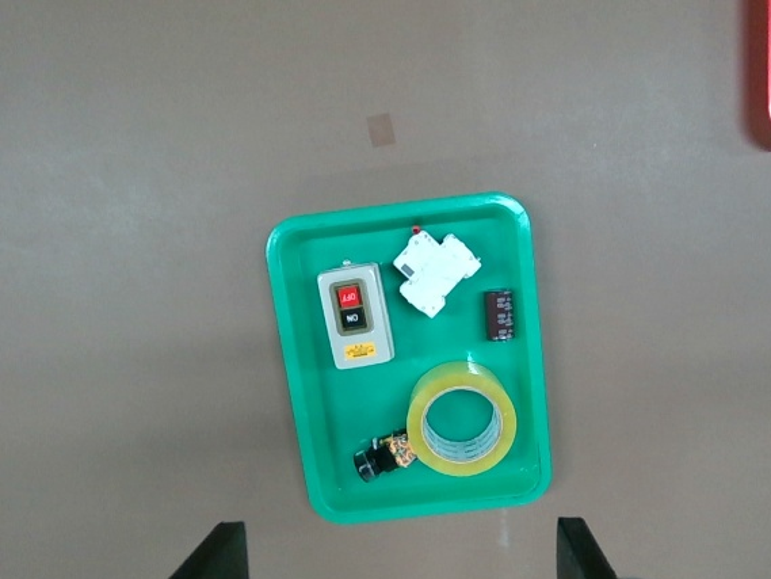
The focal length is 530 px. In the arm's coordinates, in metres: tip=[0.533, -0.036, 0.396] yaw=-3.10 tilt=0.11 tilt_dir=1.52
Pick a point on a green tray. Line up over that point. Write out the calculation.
Green tray: pixel (305, 259)
Where the gripper would land: (431, 319)
Error right in the image ≈ -0.130 m
Error up in the image ≈ 0.060 m
Image right, in the arm's axes = (cos(yaw), sin(yaw)) = (cos(-3.10), sin(-3.10)) = (-0.999, -0.042)
Image up, in the arm's axes = (-sin(yaw), cos(yaw)) = (0.042, -0.999)
Move = error right × image right + error up × image up = -0.130 × (-0.999, -0.042) + 0.060 × (0.042, -0.999) = (0.132, -0.054) m
Target = tip + move = (0.533, -0.036) + (0.132, -0.054) = (0.665, -0.090) m
Length of the move = √(0.132² + (-0.054)²) = 0.143 m
Lined up before moving (within 0.02 m)? 0.143 ≥ 0.02, so no
